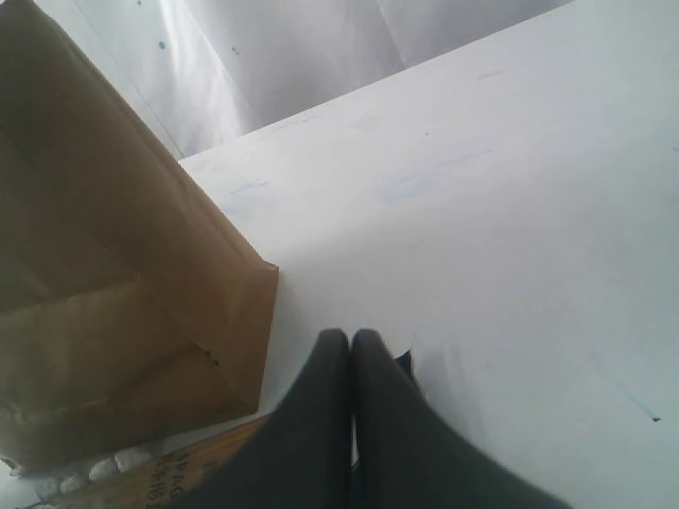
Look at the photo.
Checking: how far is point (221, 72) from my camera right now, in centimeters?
It's 77.6 centimeters away.
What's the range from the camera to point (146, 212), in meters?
Maybe 0.277 meters.
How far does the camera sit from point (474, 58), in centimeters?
Close to 60.5 centimeters.
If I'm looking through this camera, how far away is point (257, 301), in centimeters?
38.6 centimeters from the camera.
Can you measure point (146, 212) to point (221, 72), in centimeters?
About 55.3 centimeters, straight-line.
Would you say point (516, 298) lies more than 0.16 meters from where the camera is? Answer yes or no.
Yes.
